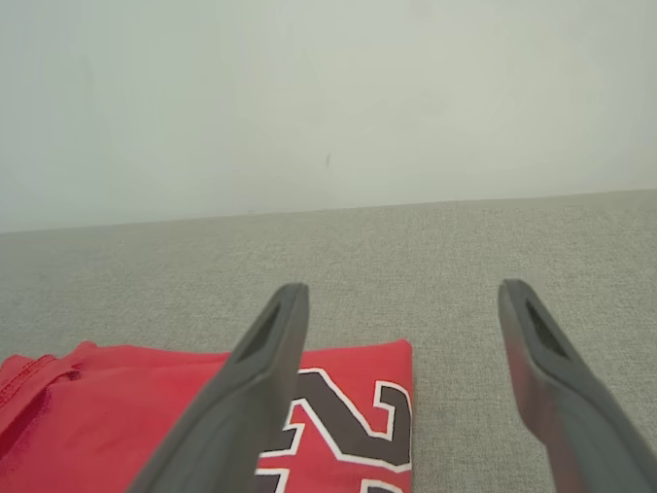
**What's the camera's distance to the point at (68, 183), in inches? Digits only.**
27.9

**depth from camera for the point at (110, 387)
Report lengths in inches. Digits only.**
9.7

**Tell me the distance between the camera and the point at (489, 447). Report lengths in inches. Digits only.**
8.0

**I need the actual distance from the point at (17, 216) to the point at (68, 183), not the on-screen one. Report lengths in inches. Digits only.**
4.3

**Which one is deeper in the image, the point at (283, 258) or the point at (33, 115)?**
point at (33, 115)

**Where along the depth axis is the point at (17, 216), counting from the camera, in inches? Digits only.**
29.8

**The point at (334, 476) is how far from the point at (283, 258), in inches? Digits only.**
8.8

